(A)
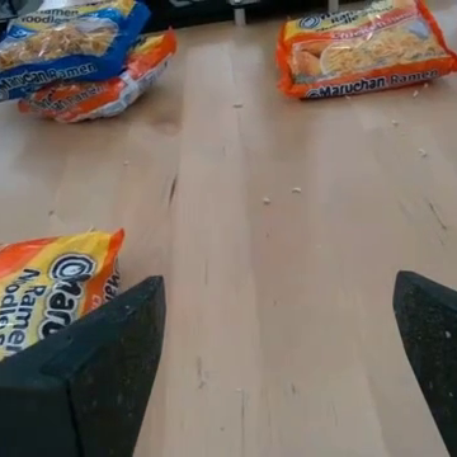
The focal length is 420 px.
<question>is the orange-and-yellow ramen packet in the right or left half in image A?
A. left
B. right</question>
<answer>B</answer>
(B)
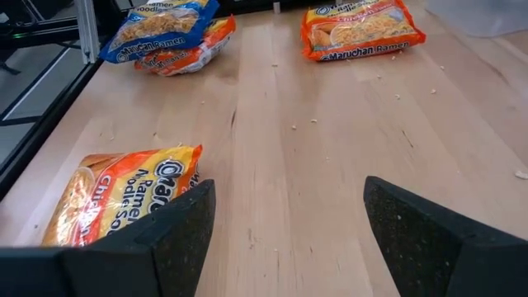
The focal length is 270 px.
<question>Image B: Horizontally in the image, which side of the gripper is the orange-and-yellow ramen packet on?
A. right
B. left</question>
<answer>B</answer>
